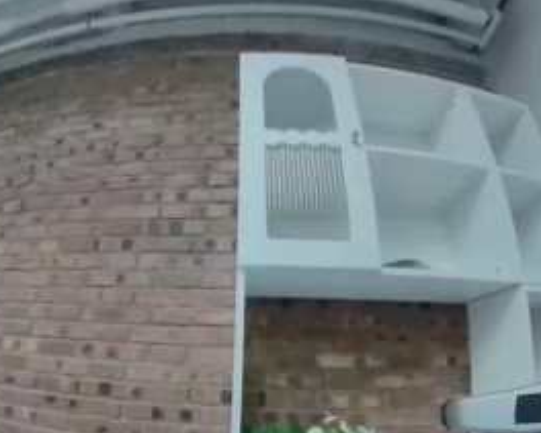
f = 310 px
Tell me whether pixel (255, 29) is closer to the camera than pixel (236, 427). no
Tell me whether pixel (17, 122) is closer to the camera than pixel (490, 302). no
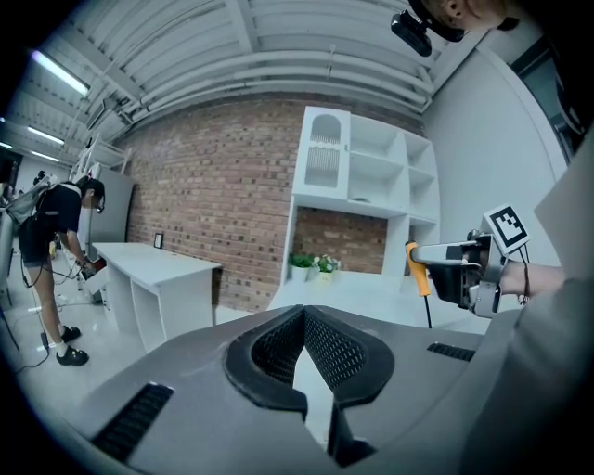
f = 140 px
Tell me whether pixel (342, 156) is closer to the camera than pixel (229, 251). yes
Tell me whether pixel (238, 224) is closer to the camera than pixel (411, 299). no
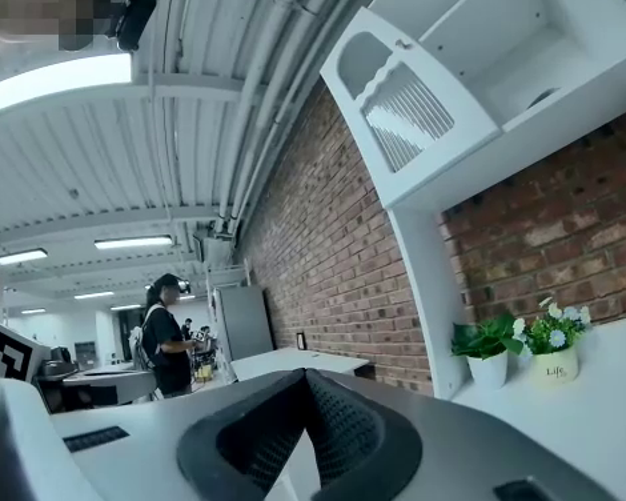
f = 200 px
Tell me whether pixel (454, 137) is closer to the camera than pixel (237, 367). yes
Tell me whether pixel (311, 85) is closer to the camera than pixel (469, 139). no
